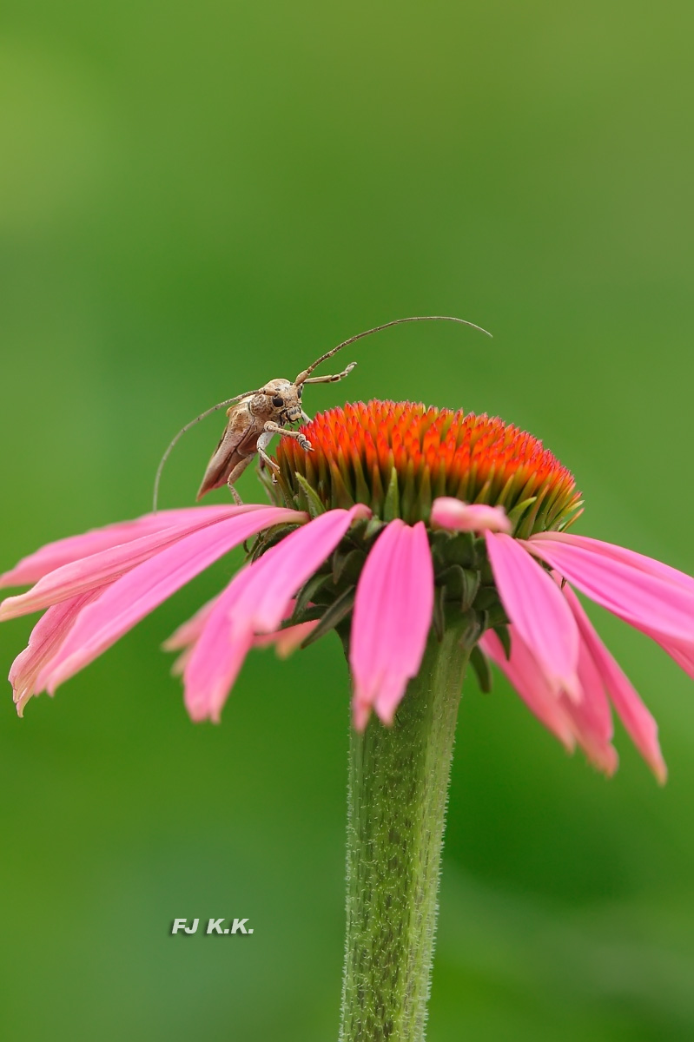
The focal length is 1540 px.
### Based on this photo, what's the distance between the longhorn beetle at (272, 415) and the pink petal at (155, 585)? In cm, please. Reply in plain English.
I get 3.8cm.

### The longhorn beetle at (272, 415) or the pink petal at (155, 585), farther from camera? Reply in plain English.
The longhorn beetle, it's more distant.

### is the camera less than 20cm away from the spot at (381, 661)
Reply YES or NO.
YES

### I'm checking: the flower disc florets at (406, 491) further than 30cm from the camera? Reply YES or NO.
NO

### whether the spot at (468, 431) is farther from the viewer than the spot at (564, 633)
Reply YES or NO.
YES

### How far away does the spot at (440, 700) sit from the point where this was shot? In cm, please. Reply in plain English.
Looks like 14.2cm.

